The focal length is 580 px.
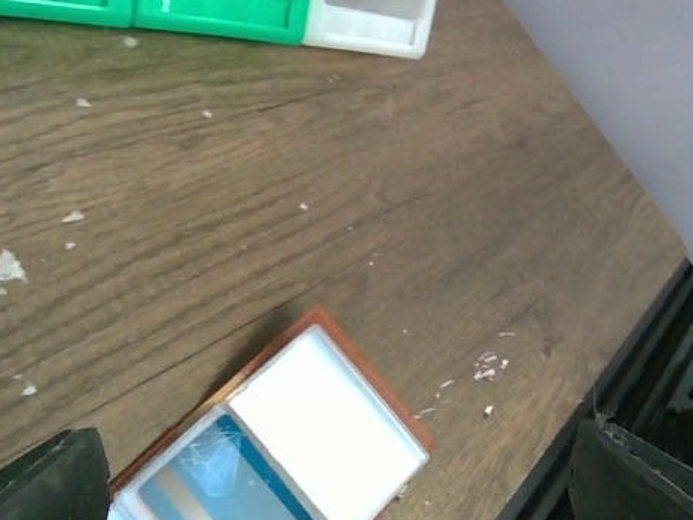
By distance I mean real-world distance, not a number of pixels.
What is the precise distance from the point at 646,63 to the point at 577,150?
149 mm

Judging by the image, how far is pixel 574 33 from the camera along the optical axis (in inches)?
27.22

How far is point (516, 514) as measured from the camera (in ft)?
1.191

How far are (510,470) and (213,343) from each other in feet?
0.685

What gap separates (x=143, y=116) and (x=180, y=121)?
0.075ft

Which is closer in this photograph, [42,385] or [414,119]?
[42,385]

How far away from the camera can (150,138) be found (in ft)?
1.121

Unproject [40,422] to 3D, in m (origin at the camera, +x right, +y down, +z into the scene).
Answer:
(-0.132, 0.070, 0.249)

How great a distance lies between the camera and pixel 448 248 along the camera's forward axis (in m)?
0.438

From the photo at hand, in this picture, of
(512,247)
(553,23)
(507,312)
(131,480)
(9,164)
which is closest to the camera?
(131,480)

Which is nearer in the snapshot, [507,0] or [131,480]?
[131,480]

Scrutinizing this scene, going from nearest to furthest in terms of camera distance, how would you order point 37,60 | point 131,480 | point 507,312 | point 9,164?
point 131,480, point 9,164, point 37,60, point 507,312

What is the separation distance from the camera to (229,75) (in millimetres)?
398

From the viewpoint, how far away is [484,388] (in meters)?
0.395

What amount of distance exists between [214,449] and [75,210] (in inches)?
5.57

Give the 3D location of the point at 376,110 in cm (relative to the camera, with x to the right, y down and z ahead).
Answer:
(2.4, -12.0, 46.6)

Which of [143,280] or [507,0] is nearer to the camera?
[143,280]

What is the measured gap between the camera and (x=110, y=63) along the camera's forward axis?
350mm

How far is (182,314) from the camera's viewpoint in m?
0.304

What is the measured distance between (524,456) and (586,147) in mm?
377

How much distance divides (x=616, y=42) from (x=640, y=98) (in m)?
0.071

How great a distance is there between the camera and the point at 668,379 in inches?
19.98

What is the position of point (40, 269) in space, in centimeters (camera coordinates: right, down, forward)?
(-14.7, 0.5, 27.6)
